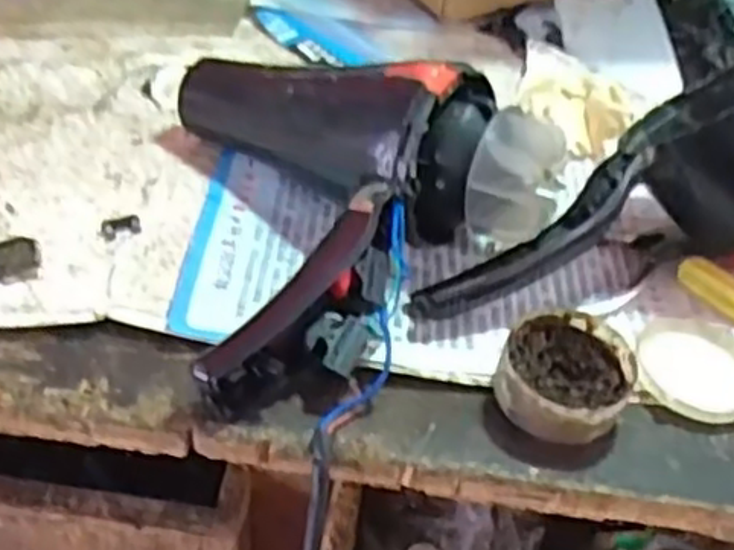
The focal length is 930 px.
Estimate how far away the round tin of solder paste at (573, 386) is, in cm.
38.9
